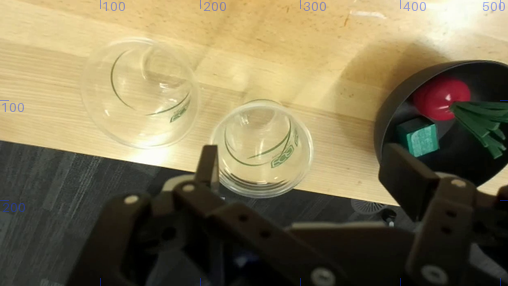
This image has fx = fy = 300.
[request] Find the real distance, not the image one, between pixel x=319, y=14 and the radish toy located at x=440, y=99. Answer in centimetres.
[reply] 16.0cm
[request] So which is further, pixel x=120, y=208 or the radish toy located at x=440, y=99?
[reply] The radish toy located at x=440, y=99
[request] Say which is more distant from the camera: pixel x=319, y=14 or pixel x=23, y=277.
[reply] Pixel x=23, y=277
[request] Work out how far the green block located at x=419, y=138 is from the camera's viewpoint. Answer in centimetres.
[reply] 36.0cm
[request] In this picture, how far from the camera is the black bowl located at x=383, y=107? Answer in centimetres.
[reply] 36.3cm
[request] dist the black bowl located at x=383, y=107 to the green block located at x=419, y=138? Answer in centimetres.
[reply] 5.6cm
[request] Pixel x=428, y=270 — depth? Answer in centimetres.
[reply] 6.8cm
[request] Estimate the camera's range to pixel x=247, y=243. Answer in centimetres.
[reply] 7.9cm
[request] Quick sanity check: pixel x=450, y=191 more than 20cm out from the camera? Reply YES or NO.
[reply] NO
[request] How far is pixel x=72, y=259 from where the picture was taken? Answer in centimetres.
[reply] 140.3cm
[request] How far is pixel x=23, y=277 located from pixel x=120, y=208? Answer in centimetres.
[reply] 182.7cm
